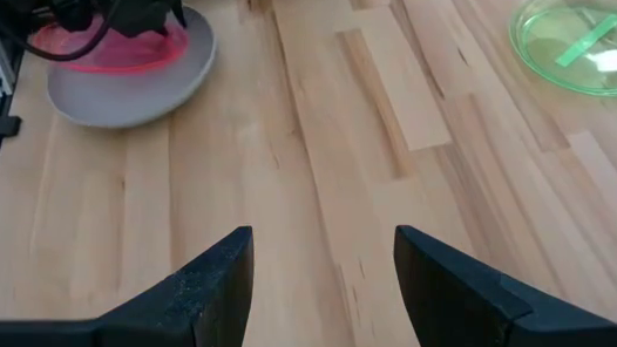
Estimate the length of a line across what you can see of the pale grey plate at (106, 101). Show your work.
True size ≈ 18.6 cm
Edges: (59, 112), (216, 42)
Size in the image = √((216 - 59)² + (112 - 42)²) = 172 px
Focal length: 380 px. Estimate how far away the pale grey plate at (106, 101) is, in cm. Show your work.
Distance from the camera = focal length · true size / size in the image = 380 · 18.6 / 172 = 41.1 cm
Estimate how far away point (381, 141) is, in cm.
36.7
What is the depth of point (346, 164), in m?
0.36
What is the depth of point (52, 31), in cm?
49.4
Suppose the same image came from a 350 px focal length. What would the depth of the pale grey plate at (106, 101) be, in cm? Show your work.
Distance from the camera = focal length · true size / size in the image = 350 · 18.6 / 172 = 37.8 cm
